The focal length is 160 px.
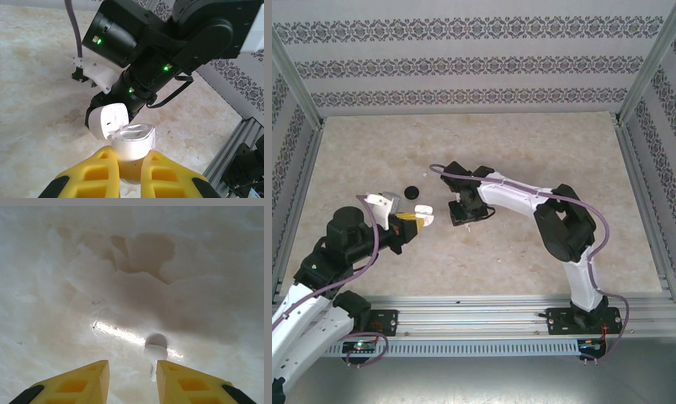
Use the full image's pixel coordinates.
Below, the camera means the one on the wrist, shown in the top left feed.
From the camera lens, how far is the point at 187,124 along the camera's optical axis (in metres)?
0.491

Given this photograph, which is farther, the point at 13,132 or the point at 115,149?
the point at 13,132

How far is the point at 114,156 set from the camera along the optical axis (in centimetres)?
7.9

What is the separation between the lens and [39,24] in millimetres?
489

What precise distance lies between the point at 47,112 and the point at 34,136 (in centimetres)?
5.6

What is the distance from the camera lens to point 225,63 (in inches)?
27.63

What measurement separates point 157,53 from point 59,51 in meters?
0.361

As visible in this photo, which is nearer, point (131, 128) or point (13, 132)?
point (131, 128)

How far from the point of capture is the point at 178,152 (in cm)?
41.2

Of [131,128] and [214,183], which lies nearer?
[131,128]

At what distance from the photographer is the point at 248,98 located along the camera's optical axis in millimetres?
677

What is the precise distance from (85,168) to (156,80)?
0.522 ft

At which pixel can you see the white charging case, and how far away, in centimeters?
(132,145), 8.1 centimeters

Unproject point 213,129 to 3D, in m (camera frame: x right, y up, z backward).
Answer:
(0.273, -0.094, -0.525)

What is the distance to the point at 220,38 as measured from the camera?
145mm

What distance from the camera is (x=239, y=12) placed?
138mm

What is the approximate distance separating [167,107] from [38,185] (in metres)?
0.371

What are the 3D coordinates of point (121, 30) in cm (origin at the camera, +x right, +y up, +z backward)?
(-0.8, 7.5, -17.2)
